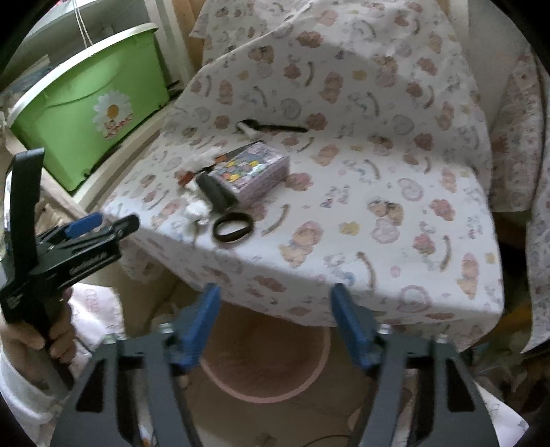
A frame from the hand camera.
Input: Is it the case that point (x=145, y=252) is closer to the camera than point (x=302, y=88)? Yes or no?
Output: no
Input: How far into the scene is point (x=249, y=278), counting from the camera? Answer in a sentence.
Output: Along the camera's viewing axis, point (x=249, y=278) is 20.7 cm out.
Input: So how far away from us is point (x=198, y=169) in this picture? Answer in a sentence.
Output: Looking through the camera, point (x=198, y=169) is about 24.5 cm away.
